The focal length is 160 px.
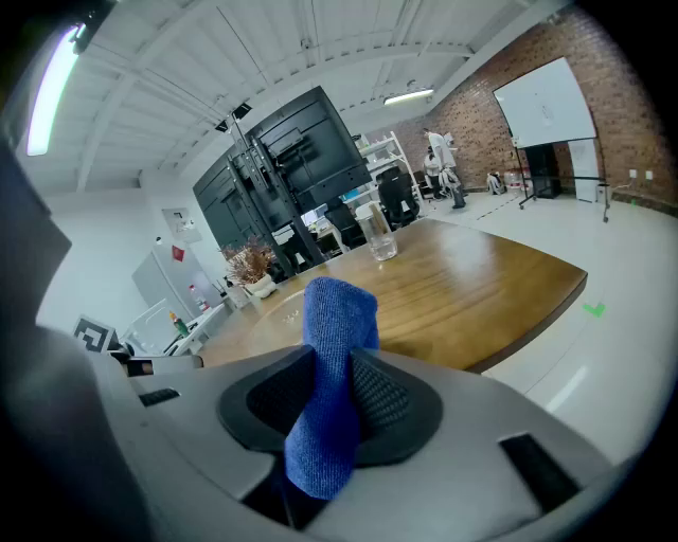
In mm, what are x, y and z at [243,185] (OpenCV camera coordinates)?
(-535, -487, 793)

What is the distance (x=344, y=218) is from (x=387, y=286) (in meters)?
2.287

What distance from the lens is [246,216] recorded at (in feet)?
3.169

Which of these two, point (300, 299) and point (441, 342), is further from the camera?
point (300, 299)

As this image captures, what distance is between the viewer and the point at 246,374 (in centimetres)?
6.2

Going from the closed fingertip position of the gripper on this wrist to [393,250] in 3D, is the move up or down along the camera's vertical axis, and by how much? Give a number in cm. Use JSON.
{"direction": "up", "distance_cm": 10.7}

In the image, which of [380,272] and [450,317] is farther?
[380,272]

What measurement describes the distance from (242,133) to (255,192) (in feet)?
1.223

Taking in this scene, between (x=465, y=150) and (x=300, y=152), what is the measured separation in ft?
13.756

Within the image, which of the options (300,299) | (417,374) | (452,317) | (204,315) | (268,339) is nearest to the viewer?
(417,374)

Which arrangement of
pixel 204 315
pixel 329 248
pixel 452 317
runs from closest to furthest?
pixel 452 317 → pixel 204 315 → pixel 329 248

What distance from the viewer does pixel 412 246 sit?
44.0 centimetres

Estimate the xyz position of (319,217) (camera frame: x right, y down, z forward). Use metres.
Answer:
(-0.297, -0.968, 2.889)

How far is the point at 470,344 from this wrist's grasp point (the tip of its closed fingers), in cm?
16.3

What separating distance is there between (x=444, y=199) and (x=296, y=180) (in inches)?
169.38

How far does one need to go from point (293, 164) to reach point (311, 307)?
97.1 cm

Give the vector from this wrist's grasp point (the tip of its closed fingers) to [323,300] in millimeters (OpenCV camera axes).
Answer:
(-2, -30, 10)

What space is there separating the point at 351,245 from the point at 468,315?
2.322 m

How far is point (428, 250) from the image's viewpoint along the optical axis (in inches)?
14.61

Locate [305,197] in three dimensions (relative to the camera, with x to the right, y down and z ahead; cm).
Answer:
(-17.1, -41.5, 86.6)

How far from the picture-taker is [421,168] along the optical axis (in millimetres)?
3440

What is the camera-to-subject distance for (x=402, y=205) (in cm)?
223.8

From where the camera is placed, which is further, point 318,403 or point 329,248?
point 329,248

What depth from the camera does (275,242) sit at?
0.905 meters

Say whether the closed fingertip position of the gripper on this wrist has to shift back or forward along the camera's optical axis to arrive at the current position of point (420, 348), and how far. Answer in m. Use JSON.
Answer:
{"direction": "forward", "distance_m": 0.063}

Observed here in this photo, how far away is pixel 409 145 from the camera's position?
3.266m

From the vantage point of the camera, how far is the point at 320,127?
2.392ft
